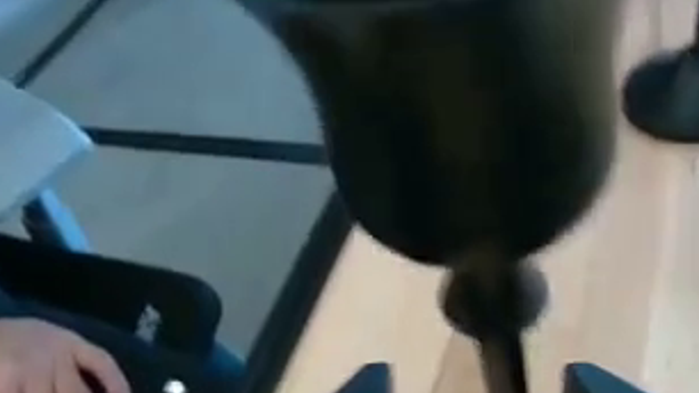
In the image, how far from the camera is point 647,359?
0.910 feet

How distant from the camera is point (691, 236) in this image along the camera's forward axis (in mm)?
316

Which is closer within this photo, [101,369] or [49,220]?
[101,369]

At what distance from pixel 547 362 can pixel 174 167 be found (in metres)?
2.022

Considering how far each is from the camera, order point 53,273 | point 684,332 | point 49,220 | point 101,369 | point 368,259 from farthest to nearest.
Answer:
point 49,220
point 53,273
point 101,369
point 368,259
point 684,332

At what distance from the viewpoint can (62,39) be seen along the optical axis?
2.999m

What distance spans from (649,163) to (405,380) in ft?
0.536

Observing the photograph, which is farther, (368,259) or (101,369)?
(101,369)

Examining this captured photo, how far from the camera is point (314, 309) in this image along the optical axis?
337mm

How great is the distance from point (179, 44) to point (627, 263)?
2604 mm

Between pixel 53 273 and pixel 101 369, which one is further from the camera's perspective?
pixel 53 273

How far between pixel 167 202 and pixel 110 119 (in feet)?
1.754

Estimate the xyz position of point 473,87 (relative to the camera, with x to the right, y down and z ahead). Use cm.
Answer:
(1.0, -0.8, 5.9)

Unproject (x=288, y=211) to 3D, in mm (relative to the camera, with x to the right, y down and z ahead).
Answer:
(-152, 42, 1971)

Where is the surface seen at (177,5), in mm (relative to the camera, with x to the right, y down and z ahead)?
(-637, -706, 2982)

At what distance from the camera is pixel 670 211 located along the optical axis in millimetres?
329

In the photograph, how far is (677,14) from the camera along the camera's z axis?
0.436 metres

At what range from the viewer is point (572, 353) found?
0.288 m

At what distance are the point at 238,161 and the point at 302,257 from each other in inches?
72.58

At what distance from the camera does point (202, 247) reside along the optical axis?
1939 mm

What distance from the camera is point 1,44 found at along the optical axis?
307.5 centimetres

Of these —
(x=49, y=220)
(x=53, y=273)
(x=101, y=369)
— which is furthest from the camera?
(x=49, y=220)

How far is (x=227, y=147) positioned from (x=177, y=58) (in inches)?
23.84
